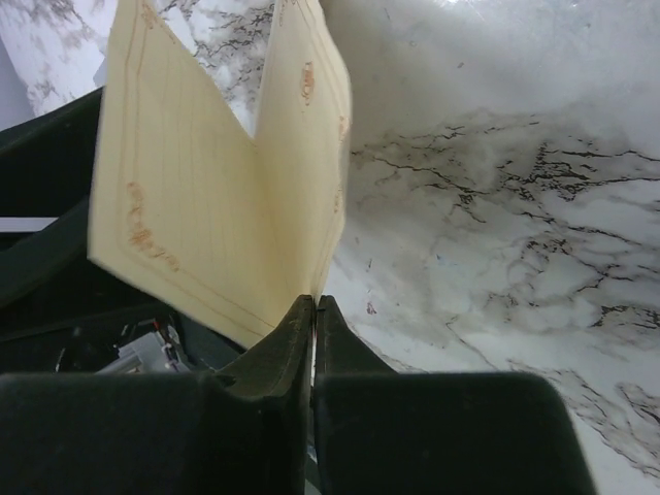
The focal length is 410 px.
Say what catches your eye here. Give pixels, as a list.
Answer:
- cream letter (217, 206)

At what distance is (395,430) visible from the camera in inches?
1.23

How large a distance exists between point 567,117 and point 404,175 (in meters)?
0.07

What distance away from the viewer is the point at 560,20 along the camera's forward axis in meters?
0.12

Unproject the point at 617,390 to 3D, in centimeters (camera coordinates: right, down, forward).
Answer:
(10.5, 5.2, 14.8)

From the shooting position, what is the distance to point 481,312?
7.01 inches

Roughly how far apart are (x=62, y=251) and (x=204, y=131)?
2.71 inches

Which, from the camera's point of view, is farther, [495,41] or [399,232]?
[399,232]

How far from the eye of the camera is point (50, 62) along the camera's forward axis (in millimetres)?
476

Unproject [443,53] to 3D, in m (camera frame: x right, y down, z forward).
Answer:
(0.039, -0.070, 0.143)

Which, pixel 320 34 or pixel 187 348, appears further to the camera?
pixel 187 348

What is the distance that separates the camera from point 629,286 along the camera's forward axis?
131 millimetres

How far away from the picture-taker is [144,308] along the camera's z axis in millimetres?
171

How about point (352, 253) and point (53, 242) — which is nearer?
point (53, 242)

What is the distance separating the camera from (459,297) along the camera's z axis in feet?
0.60

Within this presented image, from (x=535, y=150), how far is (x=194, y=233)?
11.9 cm

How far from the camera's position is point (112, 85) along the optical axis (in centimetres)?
12.4

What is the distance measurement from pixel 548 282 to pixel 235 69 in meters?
0.20
